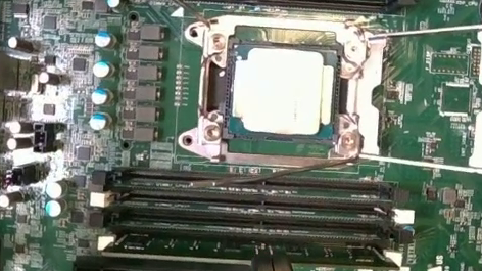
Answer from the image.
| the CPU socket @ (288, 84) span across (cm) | 8.7 |
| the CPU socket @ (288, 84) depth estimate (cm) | 20.2 |
